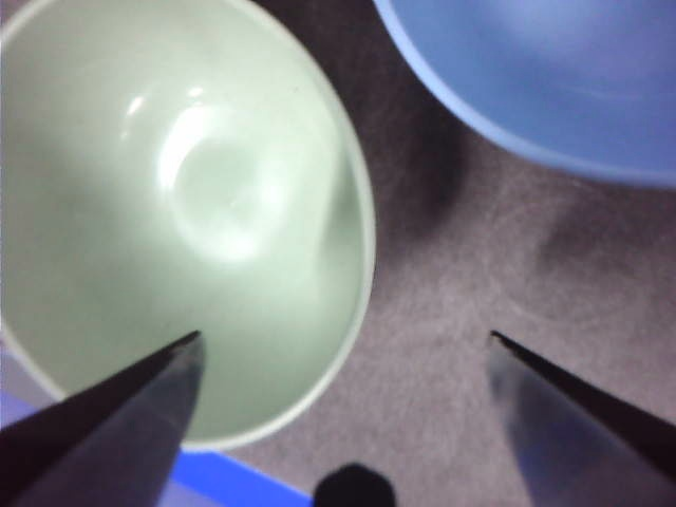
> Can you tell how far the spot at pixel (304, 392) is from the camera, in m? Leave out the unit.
0.133
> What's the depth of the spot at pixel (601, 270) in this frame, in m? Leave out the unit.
0.153
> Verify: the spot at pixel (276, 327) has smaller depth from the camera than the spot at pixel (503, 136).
nope
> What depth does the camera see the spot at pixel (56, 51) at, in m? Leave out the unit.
0.142
